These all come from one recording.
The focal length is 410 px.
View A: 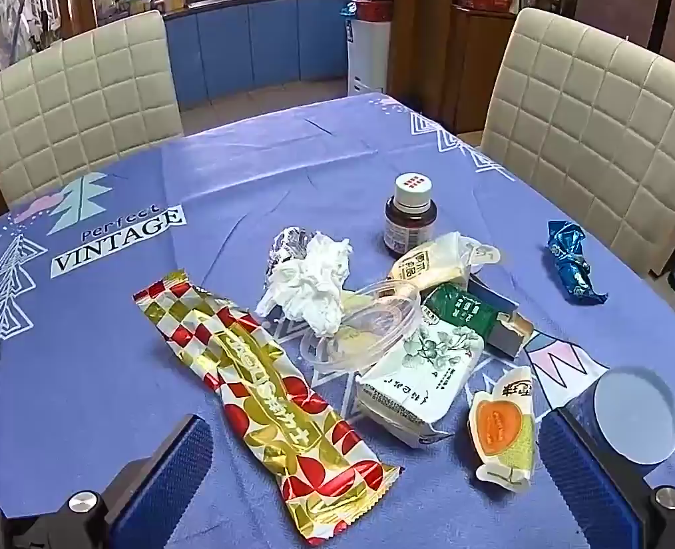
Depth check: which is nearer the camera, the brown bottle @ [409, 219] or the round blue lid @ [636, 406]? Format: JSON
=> {"value": "round blue lid"}
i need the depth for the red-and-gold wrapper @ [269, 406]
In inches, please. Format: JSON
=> {"value_in": 9.5}
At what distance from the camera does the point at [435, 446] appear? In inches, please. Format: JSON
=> {"value_in": 9.1}
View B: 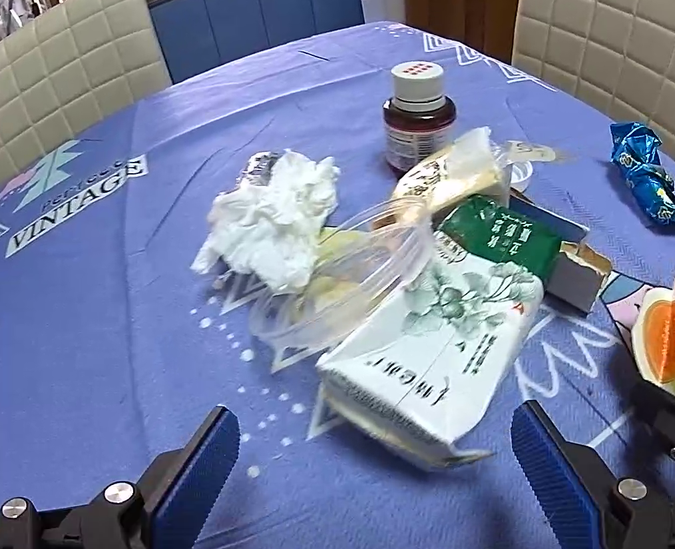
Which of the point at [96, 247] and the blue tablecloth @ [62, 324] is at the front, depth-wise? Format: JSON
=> {"value": "blue tablecloth @ [62, 324]"}
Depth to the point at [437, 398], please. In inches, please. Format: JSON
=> {"value_in": 4.8}
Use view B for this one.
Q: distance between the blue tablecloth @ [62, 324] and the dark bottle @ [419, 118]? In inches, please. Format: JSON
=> {"value_in": 10.2}
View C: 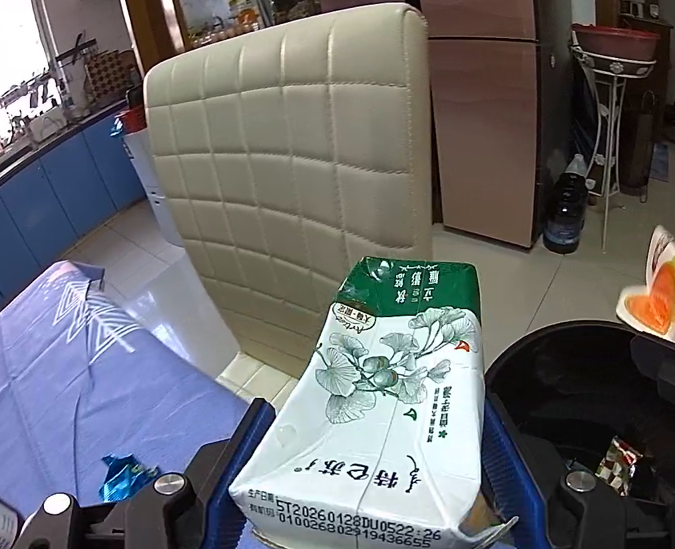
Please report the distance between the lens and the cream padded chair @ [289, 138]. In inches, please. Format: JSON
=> {"value_in": 14.4}
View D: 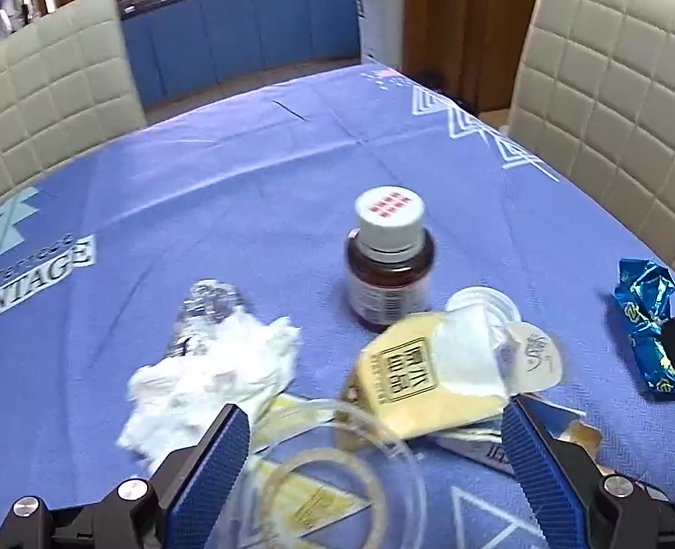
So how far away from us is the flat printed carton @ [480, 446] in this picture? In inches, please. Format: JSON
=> {"value_in": 6.1}
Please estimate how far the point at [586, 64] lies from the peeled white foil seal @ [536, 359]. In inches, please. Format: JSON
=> {"value_in": 18.3}
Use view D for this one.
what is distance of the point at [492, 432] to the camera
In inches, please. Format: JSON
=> {"value_in": 5.9}
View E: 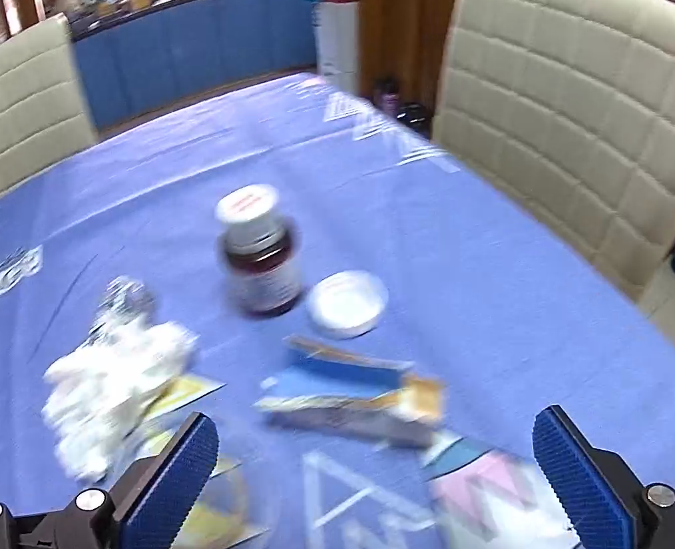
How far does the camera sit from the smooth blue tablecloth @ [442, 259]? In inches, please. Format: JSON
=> {"value_in": 10.7}
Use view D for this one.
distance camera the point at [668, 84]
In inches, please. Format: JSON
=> {"value_in": 12.4}
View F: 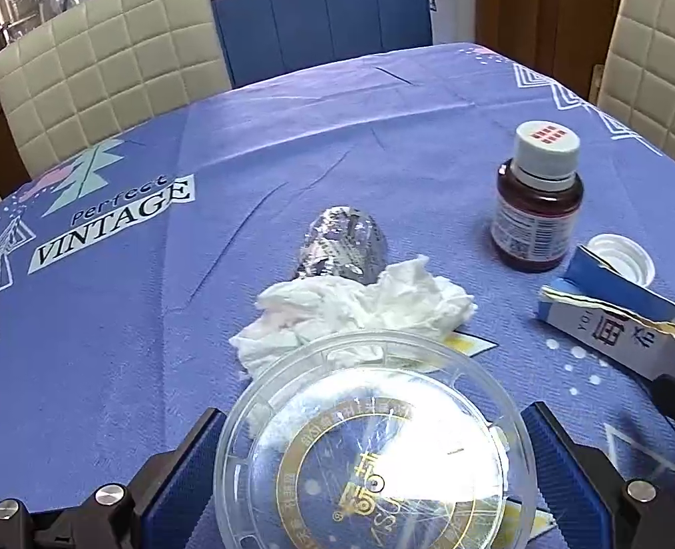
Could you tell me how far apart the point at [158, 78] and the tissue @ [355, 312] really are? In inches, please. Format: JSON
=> {"value_in": 23.9}
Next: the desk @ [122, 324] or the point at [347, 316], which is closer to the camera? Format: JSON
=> {"value": "point at [347, 316]"}
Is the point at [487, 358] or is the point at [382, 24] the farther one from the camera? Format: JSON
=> {"value": "point at [382, 24]"}
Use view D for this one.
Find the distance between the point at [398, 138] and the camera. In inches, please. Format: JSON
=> {"value_in": 14.3}
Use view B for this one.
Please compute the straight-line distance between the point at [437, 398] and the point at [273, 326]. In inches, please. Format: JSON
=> {"value_in": 3.7}
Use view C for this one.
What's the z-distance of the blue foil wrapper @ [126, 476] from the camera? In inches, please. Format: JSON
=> {"value_in": 7.2}
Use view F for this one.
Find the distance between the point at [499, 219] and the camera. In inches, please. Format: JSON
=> {"value_in": 7.6}
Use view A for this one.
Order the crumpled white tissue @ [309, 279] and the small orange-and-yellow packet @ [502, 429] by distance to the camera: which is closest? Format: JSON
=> {"value": "small orange-and-yellow packet"}
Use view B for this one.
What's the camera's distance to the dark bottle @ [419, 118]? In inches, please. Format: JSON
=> {"value_in": 8.8}
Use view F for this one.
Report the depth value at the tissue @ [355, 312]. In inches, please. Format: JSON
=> {"value_in": 6.2}
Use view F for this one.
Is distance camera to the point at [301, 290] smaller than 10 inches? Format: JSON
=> {"value": true}
